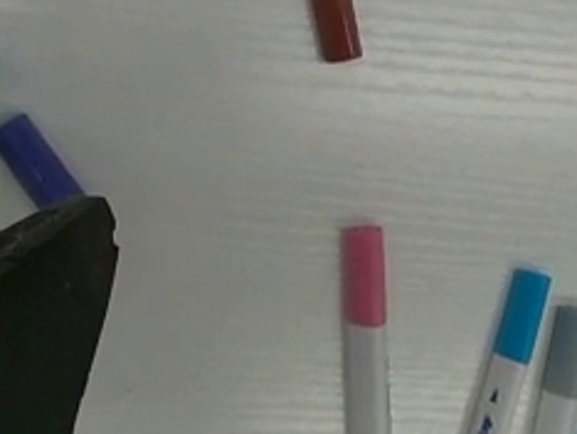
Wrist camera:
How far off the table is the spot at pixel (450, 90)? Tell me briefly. Measured up from the table, the spot at pixel (450, 90) is at 0.0cm.
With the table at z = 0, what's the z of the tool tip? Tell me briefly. The tool tip's height over the table is 14.9cm.
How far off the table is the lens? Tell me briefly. The camera is 28.8cm above the table.
